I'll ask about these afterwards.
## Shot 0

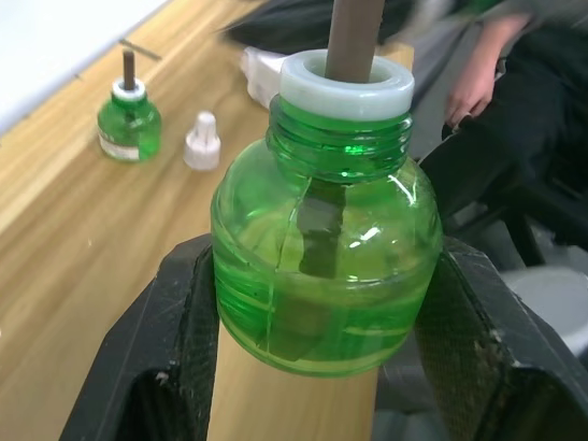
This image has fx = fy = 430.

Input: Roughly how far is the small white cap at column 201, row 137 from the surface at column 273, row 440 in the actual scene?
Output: 199 mm
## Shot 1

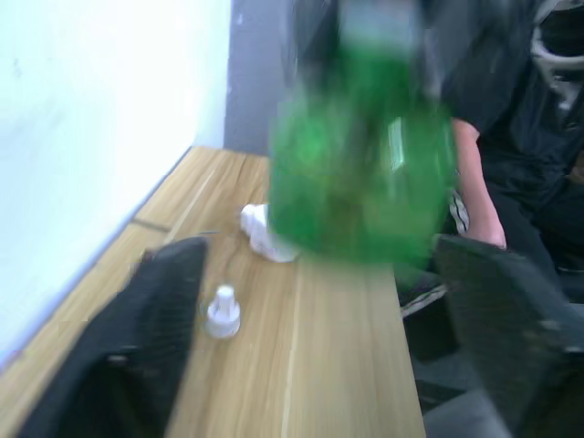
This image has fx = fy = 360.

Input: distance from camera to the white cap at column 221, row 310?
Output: 285 mm
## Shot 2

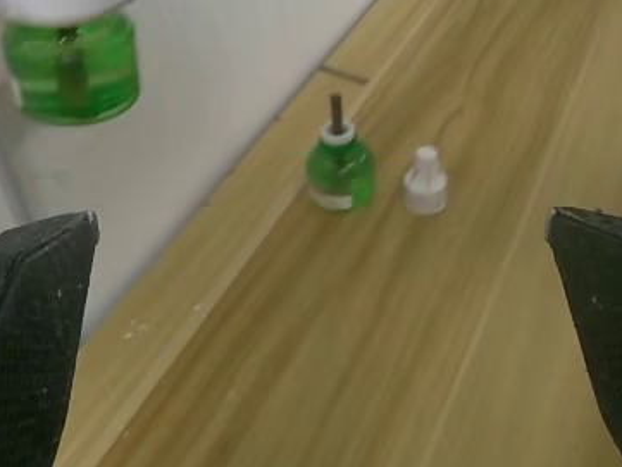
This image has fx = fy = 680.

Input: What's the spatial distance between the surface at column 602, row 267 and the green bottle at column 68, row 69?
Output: 163 mm
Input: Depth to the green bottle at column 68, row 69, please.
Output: 199 mm
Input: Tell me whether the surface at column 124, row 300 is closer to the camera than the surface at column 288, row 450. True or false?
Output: false
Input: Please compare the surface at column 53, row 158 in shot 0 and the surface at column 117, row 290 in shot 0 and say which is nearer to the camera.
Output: the surface at column 117, row 290 in shot 0
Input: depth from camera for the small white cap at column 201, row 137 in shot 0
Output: 303 mm
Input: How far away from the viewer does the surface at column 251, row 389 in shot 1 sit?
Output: 254 mm
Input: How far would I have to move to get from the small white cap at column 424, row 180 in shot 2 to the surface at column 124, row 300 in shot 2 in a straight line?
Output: 193 mm
